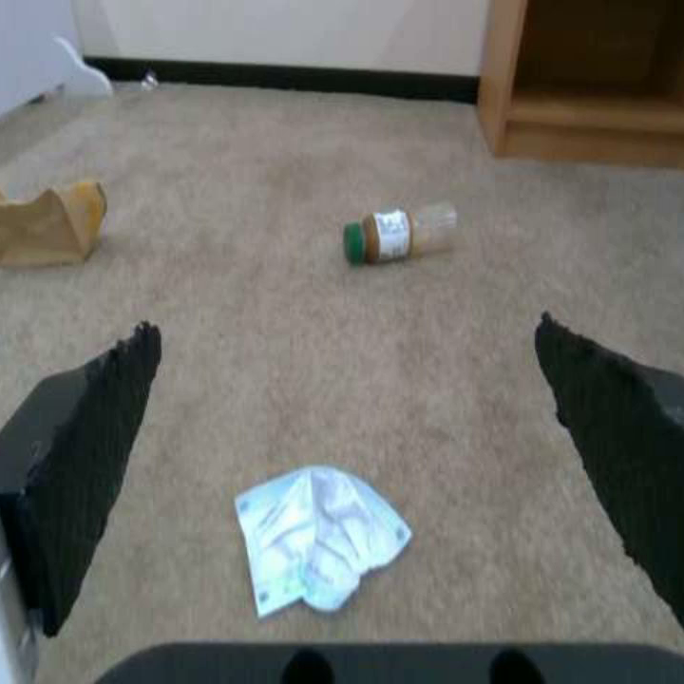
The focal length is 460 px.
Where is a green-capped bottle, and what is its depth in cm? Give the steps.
Pixel: (398, 234)
Edges: (342, 244), (456, 226)
Span in pixels = sqrt((456 - 342)^2 + (244 - 226)^2) = 115 px
Actual span: about 17.3 cm
Distance from the camera = focal length * actual span / span in pixels = 460 * 17.3 / 115 = 69.2 cm
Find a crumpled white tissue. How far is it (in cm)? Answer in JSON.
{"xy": [319, 537], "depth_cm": 36.5}
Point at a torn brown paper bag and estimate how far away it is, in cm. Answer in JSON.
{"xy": [37, 224], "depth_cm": 63.0}
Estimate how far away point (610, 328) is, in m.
0.574
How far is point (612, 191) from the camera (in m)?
0.838
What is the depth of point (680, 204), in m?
0.804
